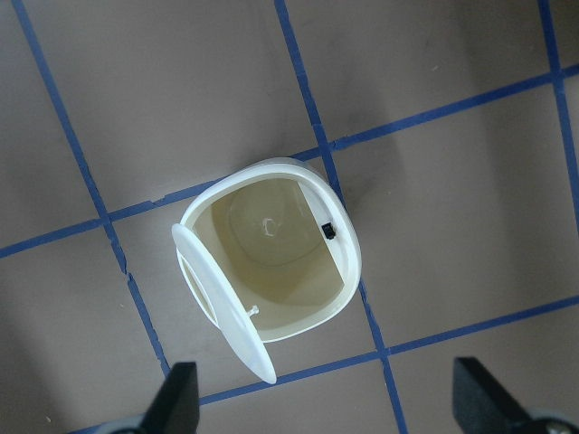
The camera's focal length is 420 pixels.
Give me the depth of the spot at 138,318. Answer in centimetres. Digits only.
47.2

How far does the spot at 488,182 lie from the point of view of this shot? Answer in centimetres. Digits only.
43.2

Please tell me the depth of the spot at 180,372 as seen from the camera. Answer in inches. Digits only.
5.3

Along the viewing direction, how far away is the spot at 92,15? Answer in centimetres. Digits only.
40.0

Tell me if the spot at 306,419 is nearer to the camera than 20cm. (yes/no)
No

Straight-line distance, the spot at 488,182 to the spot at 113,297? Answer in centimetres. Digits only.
42.3

